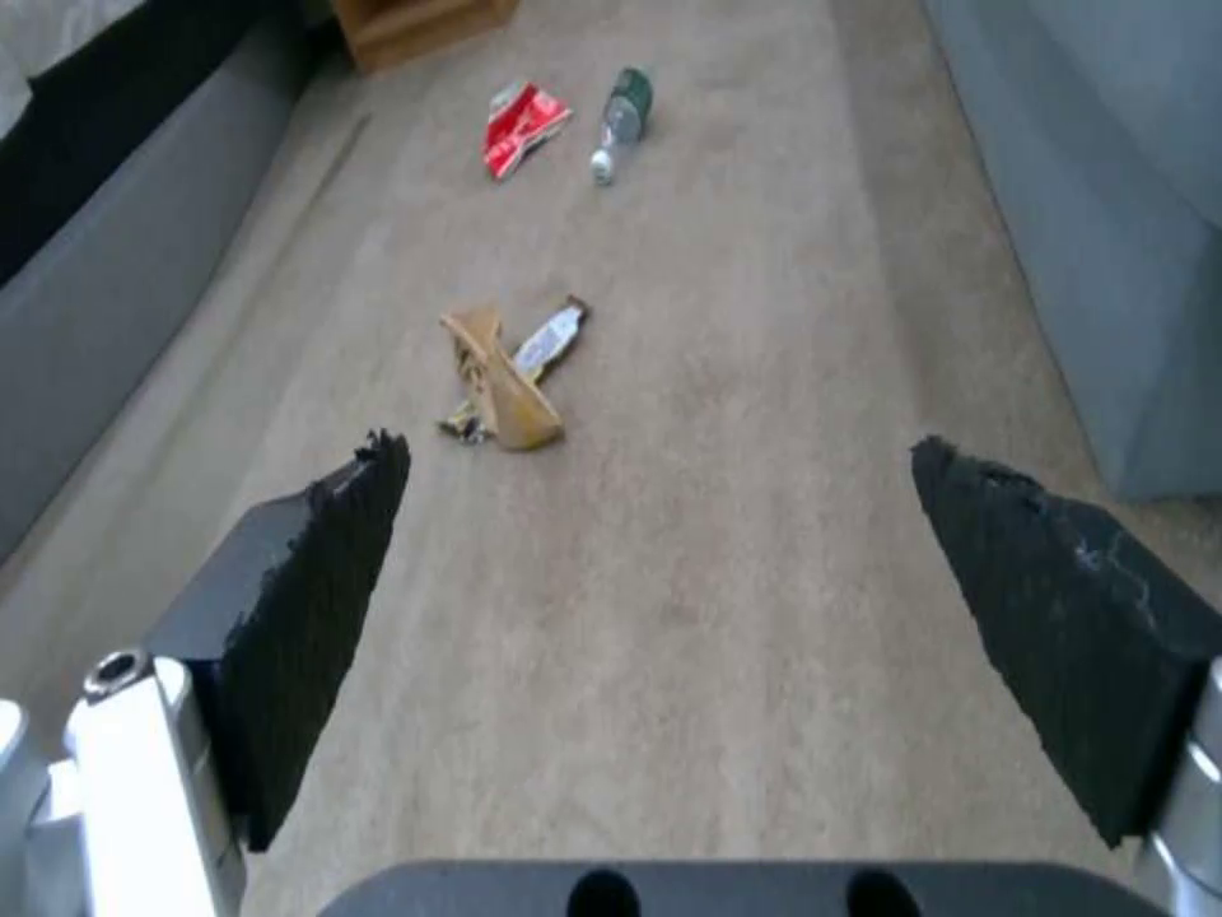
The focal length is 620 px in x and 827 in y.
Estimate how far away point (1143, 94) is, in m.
0.329
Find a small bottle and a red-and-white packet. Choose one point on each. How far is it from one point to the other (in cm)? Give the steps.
Small bottle: pixel (630, 103), depth ≈ 89.9 cm
Red-and-white packet: pixel (523, 112), depth ≈ 104.8 cm
Offset in the image plane ≈ 18.5 cm
Depth offset = 104.8 − 89.9 = 14.9 cm
Total distance = √(offset in the image plane² + depth offset²) = √(18.5² + 14.9²) = 23.8 cm
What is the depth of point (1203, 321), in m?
0.332
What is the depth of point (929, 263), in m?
0.624
